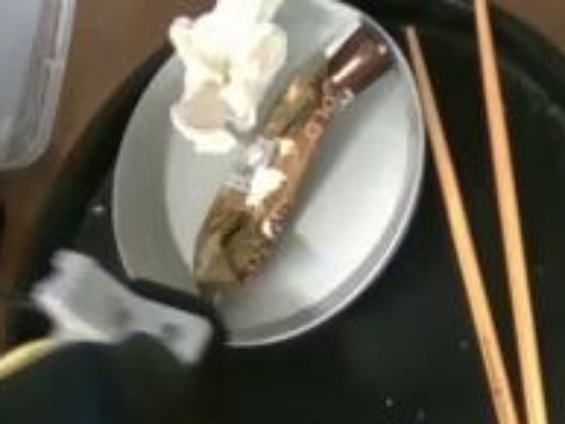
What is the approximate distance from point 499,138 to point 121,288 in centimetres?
18.1

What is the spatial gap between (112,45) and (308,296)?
23.0 centimetres

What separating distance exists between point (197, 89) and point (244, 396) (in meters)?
0.163

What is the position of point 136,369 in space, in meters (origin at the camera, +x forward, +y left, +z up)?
(0.246, 0.037, -0.041)

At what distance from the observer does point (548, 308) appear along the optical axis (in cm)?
41.1

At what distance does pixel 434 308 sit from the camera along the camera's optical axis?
0.440 meters

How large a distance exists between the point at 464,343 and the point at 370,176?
0.325 ft

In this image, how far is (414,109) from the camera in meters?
0.461

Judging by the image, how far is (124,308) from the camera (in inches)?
13.99

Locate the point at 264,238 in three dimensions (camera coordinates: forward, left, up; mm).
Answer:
(489, 8, -14)

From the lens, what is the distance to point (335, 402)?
0.455 metres

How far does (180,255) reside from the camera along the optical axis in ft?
1.726

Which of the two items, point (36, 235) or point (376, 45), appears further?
point (36, 235)

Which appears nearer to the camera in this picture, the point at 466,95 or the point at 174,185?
the point at 466,95

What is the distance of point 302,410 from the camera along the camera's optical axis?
0.463m

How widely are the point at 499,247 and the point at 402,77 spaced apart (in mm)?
100

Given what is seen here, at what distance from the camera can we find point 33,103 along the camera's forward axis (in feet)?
2.037

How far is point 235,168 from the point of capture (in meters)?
0.499

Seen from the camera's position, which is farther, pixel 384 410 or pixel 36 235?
pixel 36 235

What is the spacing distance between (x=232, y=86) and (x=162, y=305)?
0.174 m

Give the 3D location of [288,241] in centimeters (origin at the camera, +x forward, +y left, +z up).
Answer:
(49.2, -0.4, -1.5)
